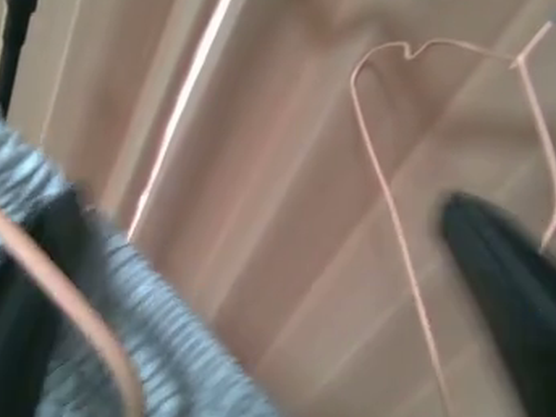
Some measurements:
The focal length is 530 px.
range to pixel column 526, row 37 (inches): 19.9
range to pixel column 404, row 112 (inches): 22.5
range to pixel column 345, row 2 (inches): 21.6
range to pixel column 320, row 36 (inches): 22.5
